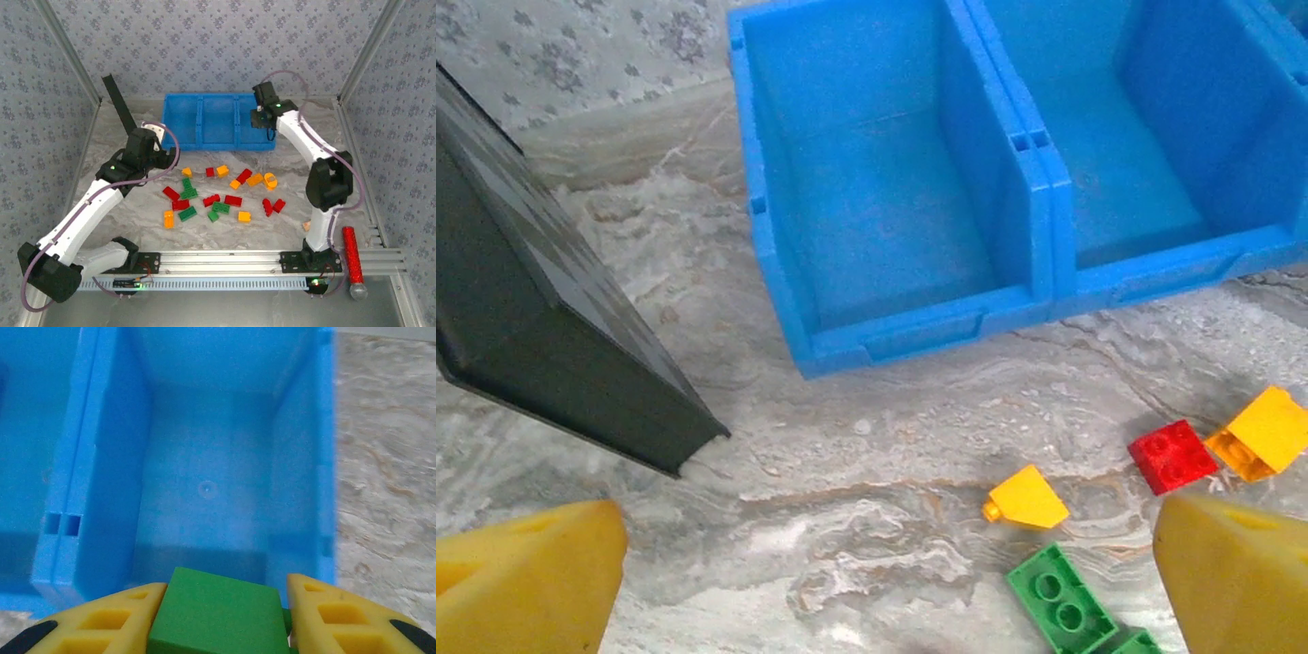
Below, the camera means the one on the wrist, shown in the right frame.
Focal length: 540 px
- Can I get the width of the orange-yellow wedge-shaped brick at <1029, 498>? (Unit: inches)
- 1.2 in
- Can I get the width of the small red square brick at <1172, 454>? (Unit: inches)
- 1.5 in
- What's the distance between the small red square brick at <1172, 454> and the orange-yellow wedge-shaped brick at <1029, 498>? (Unit: inches)
- 3.4 in
